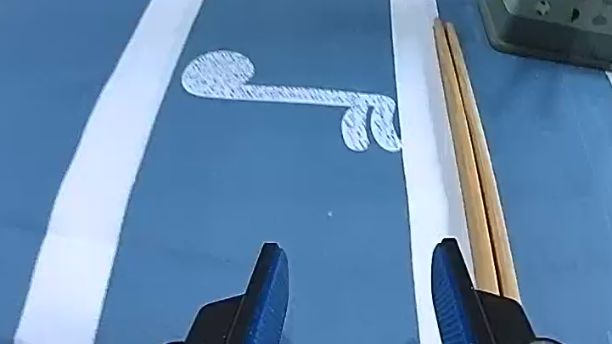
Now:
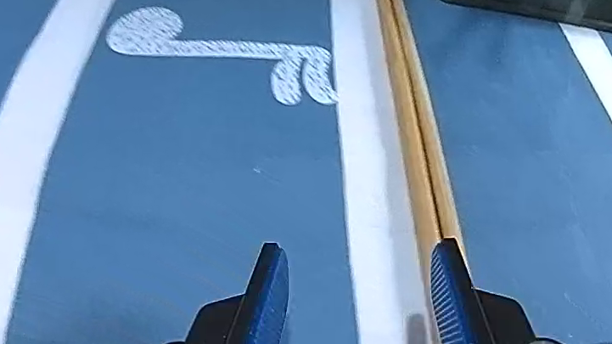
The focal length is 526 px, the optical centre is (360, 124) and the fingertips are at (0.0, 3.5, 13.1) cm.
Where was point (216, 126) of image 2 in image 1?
[289, 170]
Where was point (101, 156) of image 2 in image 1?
[180, 196]
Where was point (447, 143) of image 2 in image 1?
[503, 191]
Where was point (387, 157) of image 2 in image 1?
[449, 204]
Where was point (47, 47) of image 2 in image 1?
[122, 86]
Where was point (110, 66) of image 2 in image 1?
[185, 108]
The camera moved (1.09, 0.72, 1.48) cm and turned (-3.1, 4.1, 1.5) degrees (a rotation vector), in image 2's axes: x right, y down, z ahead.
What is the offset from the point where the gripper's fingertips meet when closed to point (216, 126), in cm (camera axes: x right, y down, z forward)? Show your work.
Same point in image 1: (289, 170)
Lens distortion: too large to triangulate
Depth ≈ 18.7 cm
Right of the camera ≈ -5.3 cm
Down from the camera ≈ 0.1 cm
Offset = (right, down, depth) − fingertips = (-5.3, 0.1, 18.7) − (0.0, 3.5, 13.1) = (-5.3, -3.4, 5.6) cm
Would the fingertips close on that exact spot? no
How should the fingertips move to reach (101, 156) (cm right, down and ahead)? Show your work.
Same point in image 1: (180, 196)
Lens distortion: too large to triangulate
Depth ≈ 16.7 cm
Right of the camera ≈ -9.0 cm
Down from the camera ≈ 1.1 cm
Offset = (right, down, depth) − fingertips = (-9.0, 1.1, 16.7) − (0.0, 3.5, 13.1) = (-9.0, -2.4, 3.6) cm
Would the fingertips close on that exact spot? no
